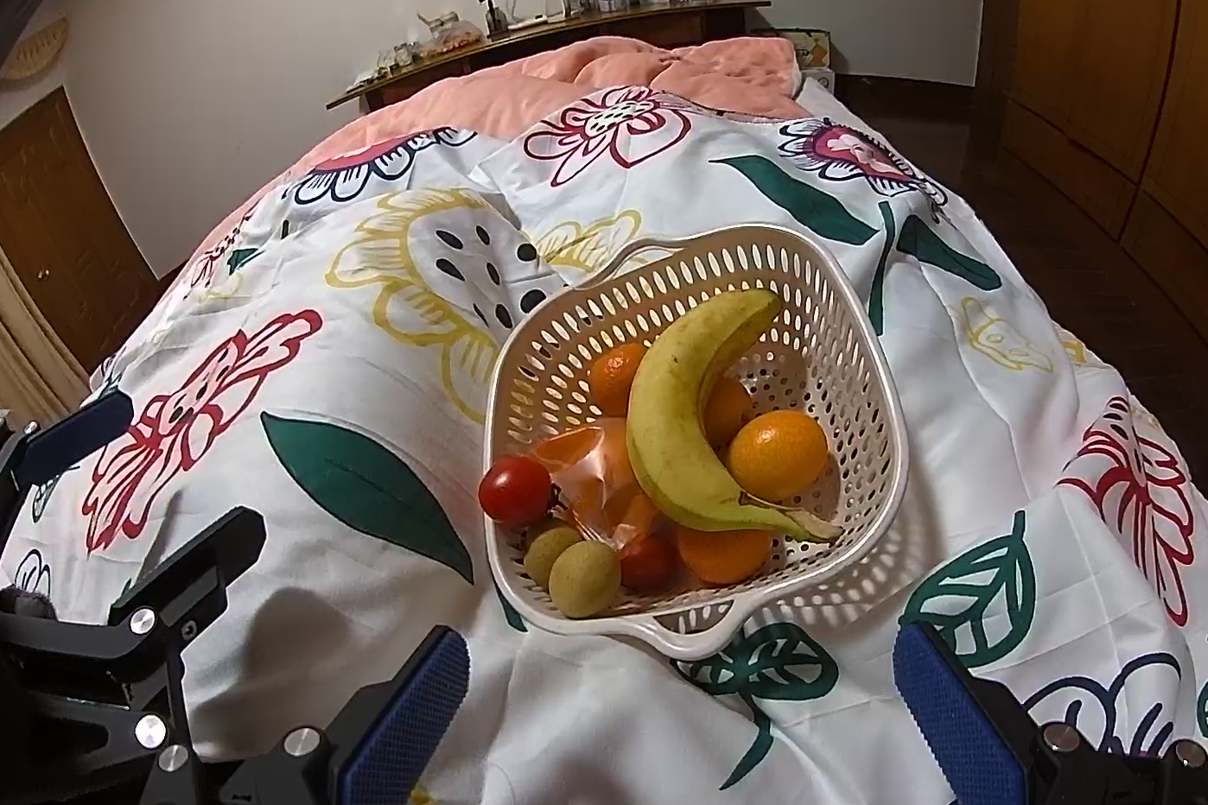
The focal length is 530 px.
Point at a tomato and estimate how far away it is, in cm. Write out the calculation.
Location: (515, 490)
Edge pixels: (492, 521), (541, 463)
Size in pixels = √((541 − 492)² + (521 − 463)²) = 76 px
Real size ≈ 3.0 cm
Distance = focal length × real size ÷ size in pixels = 530 × 3.0 ÷ 76 = 20.9 cm
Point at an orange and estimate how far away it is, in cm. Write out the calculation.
Location: (777, 453)
Edge pixels: (746, 423), (813, 485)
Size in pixels = √((813 − 746)² + (485 − 423)²) = 91 px
Real size ≈ 3.9 cm
Distance = focal length × real size ÷ size in pixels = 530 × 3.9 ÷ 91 = 22.7 cm
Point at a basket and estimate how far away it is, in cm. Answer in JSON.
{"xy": [869, 351], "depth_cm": 17.7}
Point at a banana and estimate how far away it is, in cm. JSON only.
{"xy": [677, 425], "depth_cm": 20.2}
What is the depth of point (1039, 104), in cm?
127.2
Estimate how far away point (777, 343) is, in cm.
26.4
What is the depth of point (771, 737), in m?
0.169
